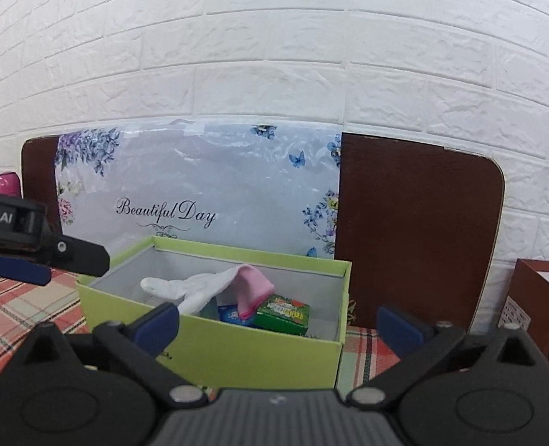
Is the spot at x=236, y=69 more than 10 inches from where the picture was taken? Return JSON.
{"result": true}
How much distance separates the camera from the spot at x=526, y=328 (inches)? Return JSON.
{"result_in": 10.6}
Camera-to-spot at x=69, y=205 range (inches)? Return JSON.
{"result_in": 18.2}
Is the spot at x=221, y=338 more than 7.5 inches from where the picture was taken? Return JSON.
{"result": true}
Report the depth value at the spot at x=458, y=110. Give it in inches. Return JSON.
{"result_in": 12.5}
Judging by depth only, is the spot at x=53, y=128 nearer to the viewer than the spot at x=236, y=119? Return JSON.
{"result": false}
